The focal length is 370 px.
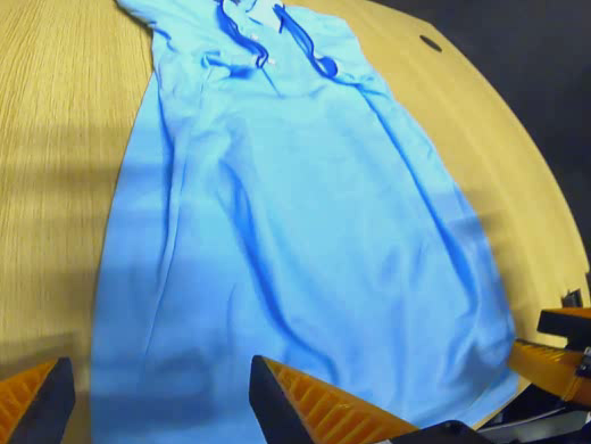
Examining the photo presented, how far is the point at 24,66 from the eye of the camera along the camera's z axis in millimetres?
214

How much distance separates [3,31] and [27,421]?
387mm

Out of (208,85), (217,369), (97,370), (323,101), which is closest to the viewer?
(97,370)

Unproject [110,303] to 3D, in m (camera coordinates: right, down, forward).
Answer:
(-0.093, 0.049, 0.165)

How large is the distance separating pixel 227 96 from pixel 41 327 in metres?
0.236

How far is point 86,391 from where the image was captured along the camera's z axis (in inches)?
5.47

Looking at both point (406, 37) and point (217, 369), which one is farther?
point (406, 37)

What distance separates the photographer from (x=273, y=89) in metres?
0.307

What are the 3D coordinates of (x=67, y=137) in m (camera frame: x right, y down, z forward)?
(-0.148, -0.067, 0.201)

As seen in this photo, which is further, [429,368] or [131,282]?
[429,368]

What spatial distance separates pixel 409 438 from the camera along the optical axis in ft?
0.277

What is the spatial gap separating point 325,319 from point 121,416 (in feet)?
0.428

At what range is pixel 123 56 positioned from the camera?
0.863ft

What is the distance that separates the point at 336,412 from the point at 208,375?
0.088 meters

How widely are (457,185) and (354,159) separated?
0.471ft

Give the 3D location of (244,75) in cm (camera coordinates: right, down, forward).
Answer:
(-3.7, -14.9, 30.4)

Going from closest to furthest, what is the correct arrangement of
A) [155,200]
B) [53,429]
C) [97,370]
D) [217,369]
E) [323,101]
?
1. [53,429]
2. [97,370]
3. [217,369]
4. [155,200]
5. [323,101]

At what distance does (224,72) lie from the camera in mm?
286

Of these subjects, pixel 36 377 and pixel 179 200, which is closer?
pixel 36 377

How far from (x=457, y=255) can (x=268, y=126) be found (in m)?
0.198

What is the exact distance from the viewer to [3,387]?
0.086m

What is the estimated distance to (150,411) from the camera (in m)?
0.149

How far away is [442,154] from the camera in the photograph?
0.383 metres
